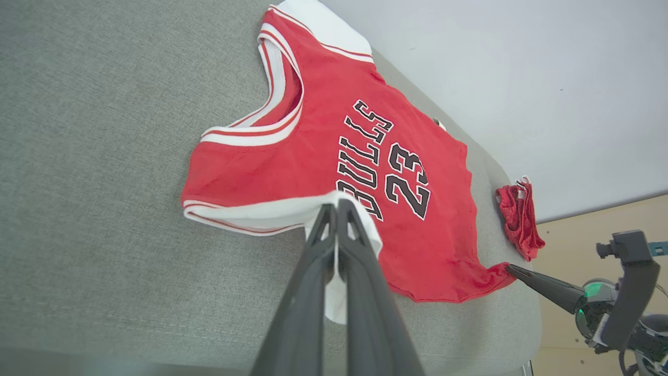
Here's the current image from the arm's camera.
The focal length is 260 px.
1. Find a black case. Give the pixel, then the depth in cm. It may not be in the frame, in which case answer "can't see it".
can't see it
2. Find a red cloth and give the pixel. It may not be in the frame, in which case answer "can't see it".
(519, 219)
